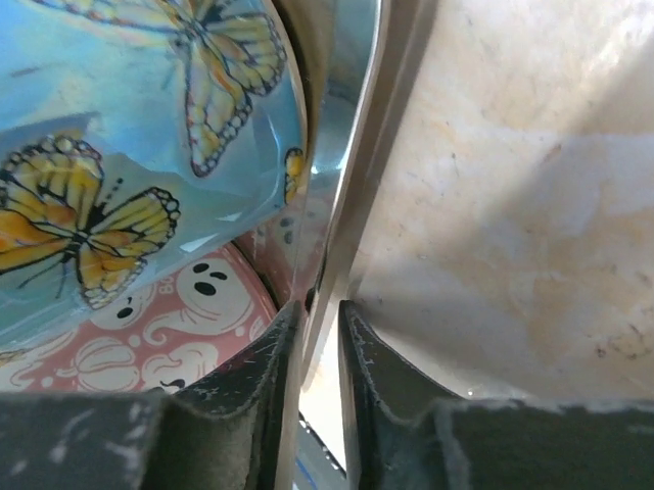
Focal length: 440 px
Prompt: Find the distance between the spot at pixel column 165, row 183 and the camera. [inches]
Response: It's about 3.4 inches away.

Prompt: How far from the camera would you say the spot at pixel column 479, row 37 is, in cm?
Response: 7.0 centimeters, roughly.

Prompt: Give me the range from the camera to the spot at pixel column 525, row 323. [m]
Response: Around 0.092 meters.

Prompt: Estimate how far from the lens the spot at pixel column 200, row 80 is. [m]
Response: About 0.083 meters from the camera.

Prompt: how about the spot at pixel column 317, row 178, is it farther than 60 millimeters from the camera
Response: Yep

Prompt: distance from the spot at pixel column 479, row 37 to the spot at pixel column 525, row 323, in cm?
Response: Just about 5.7 centimeters.

